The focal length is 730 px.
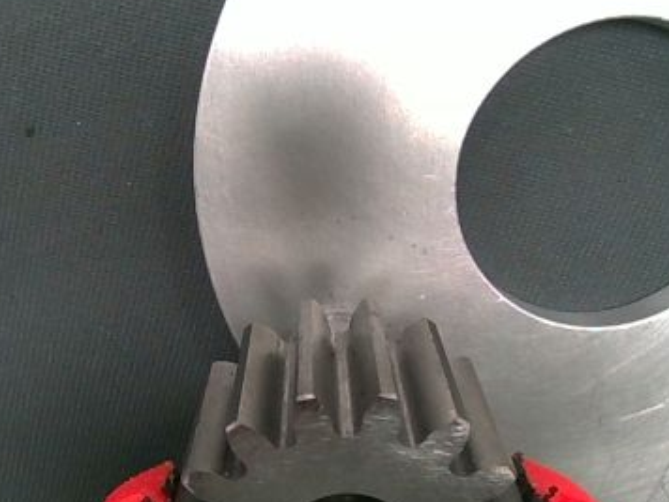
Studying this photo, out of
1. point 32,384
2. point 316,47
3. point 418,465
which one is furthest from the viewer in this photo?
point 32,384

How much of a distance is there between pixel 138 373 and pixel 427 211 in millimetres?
62

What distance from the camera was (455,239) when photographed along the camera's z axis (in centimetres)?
12.5

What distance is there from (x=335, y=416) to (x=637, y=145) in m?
0.079

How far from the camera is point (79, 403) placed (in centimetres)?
13.8

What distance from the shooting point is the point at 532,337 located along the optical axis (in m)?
0.130

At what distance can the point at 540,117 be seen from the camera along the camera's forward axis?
12.7 cm

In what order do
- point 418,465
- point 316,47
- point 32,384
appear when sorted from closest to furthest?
point 418,465 < point 316,47 < point 32,384

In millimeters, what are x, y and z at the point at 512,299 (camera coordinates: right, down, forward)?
(31, 9, 131)

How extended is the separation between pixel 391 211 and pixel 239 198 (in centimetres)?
2.6

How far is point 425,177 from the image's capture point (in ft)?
0.402

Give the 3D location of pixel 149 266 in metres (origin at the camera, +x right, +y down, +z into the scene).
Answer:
(-0.034, 0.003, 0.131)

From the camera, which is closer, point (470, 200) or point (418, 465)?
point (418, 465)

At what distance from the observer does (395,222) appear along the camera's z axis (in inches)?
4.88

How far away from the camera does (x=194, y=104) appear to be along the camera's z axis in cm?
12.4

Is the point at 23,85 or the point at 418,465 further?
the point at 23,85

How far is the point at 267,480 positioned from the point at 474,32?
0.076 meters

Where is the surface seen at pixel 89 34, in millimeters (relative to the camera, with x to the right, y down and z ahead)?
(-41, -36, 121)

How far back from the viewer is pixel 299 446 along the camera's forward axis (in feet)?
0.256

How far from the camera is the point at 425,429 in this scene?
80 mm

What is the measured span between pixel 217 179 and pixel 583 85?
6.3cm

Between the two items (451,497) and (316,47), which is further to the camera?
(316,47)

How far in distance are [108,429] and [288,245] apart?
0.055m
